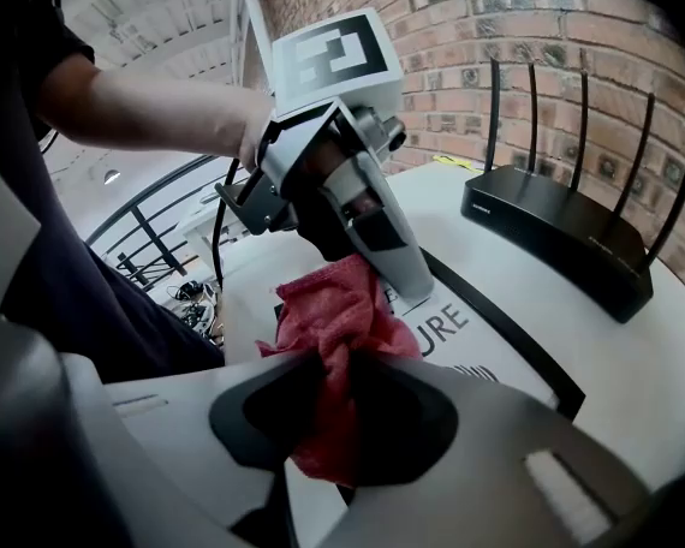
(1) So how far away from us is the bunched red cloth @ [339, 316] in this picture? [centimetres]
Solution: 10.8 cm
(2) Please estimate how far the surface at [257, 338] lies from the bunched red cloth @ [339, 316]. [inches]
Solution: 3.7 in
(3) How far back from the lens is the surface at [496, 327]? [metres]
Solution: 0.109 m
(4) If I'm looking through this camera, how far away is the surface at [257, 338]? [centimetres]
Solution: 15.3 cm
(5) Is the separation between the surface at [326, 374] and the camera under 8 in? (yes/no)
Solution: yes
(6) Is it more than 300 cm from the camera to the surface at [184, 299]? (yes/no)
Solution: no
